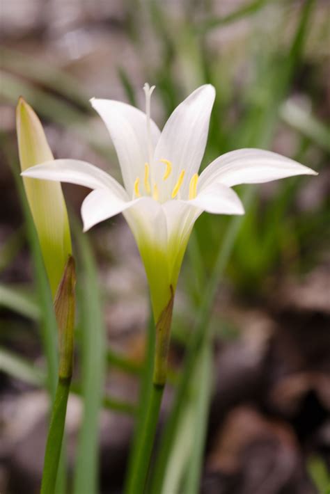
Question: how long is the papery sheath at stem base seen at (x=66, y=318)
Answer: 1.3 in

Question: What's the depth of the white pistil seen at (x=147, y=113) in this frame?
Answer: 10.2 in

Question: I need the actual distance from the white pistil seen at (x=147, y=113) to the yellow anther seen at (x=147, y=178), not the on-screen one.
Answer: 0.8 in

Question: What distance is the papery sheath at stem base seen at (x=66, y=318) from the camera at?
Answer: 10.2 in

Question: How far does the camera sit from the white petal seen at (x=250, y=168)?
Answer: 9.7 in

